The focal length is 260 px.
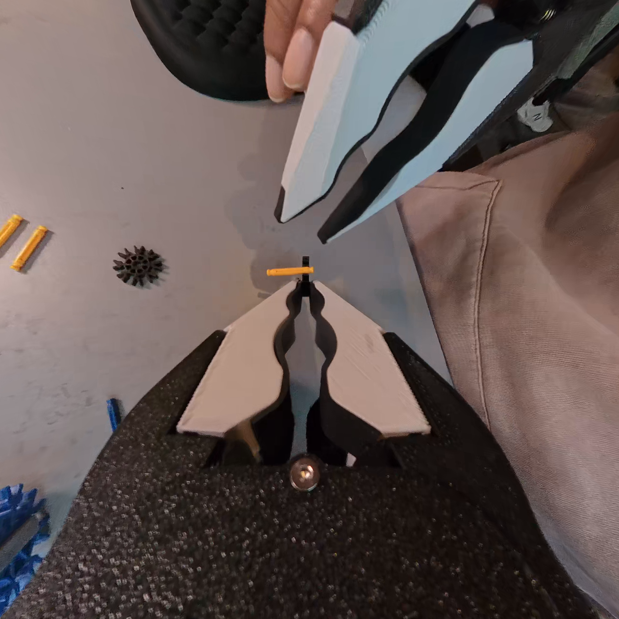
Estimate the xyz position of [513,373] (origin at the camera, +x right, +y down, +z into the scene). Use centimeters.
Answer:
(11.9, 3.8, 15.2)

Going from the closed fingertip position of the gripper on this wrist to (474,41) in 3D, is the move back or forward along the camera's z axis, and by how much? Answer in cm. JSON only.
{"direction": "back", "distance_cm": 6.2}

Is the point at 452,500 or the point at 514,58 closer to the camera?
the point at 452,500

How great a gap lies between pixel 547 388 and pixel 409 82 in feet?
0.825

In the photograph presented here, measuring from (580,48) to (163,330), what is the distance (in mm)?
1787

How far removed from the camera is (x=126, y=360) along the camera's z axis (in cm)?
13.3

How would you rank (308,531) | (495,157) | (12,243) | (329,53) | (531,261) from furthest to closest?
(495,157) > (531,261) > (12,243) > (329,53) > (308,531)

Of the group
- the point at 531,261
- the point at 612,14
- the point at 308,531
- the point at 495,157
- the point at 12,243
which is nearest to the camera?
the point at 308,531

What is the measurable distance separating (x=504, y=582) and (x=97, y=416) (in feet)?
0.511

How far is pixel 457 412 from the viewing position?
6.8 cm

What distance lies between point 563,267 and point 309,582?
0.188 meters

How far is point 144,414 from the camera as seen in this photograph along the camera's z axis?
6.7 centimetres

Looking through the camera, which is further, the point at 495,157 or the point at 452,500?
the point at 495,157

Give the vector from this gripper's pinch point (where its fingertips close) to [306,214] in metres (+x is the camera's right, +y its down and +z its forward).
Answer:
(-0.002, -0.054, 0.035)

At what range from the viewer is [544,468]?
0.137m

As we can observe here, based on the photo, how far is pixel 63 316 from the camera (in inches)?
5.11

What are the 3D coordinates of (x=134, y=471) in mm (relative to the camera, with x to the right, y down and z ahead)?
(-38, 35, 56)

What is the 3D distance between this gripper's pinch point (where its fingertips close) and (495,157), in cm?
22.0

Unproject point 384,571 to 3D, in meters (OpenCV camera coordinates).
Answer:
(0.012, 0.041, 0.041)

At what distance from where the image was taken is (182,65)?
175 mm

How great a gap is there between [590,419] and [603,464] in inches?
0.75

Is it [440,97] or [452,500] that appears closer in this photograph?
[452,500]

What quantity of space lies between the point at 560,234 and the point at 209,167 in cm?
22.2

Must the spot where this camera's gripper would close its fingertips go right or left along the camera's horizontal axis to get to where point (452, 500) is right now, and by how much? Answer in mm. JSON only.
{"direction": "right", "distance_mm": 27}

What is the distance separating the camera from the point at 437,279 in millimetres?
198

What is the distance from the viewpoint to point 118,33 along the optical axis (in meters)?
0.179

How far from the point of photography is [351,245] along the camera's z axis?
0.192 metres
